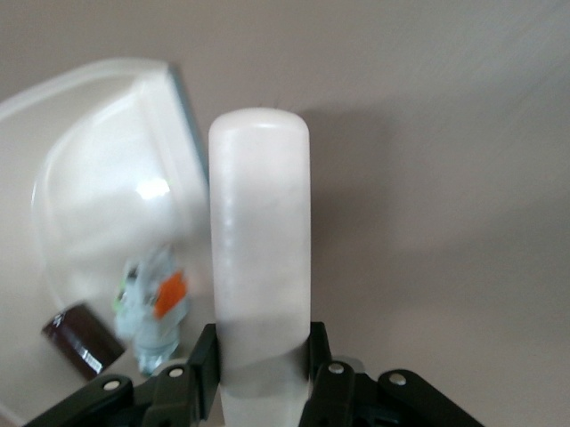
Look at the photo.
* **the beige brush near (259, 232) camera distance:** 13cm
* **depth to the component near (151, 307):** 22cm
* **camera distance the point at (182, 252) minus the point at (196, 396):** 12cm
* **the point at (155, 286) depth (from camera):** 23cm
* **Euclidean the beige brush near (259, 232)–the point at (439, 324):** 14cm
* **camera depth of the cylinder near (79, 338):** 25cm
